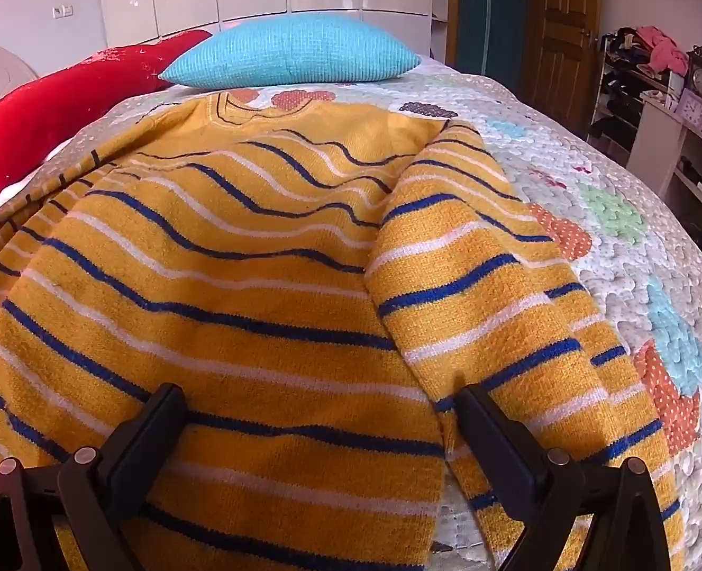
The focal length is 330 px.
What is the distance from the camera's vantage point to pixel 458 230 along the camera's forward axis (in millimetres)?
134

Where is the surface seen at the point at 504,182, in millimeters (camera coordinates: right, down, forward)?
(107, -71, 200)

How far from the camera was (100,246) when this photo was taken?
0.124 meters

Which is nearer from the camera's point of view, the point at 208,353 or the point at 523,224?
the point at 208,353

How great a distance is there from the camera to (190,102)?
30.8cm

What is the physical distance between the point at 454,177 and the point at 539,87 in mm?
2979

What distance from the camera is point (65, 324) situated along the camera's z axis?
0.095 m

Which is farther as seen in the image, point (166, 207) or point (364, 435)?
point (166, 207)

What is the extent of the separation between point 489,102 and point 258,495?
0.532 m

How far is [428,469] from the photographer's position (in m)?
0.087

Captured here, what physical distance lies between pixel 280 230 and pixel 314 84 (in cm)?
42.8

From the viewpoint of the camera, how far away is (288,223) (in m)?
0.173

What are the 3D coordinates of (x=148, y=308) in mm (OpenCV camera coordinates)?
(-89, 10, 123)

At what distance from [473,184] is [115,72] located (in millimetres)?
810

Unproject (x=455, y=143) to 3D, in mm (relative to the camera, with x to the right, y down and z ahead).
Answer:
(75, -99, 205)

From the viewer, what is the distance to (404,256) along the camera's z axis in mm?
134

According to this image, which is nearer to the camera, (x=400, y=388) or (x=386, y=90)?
(x=400, y=388)

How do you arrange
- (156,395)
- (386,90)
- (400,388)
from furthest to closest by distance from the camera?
1. (386,90)
2. (400,388)
3. (156,395)

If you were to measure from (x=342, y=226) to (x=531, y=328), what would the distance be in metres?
0.103

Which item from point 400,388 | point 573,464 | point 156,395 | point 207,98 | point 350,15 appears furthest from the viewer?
point 350,15

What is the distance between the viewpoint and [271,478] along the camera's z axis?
0.266 feet

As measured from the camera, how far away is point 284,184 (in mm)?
201

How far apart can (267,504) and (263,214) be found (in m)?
0.151
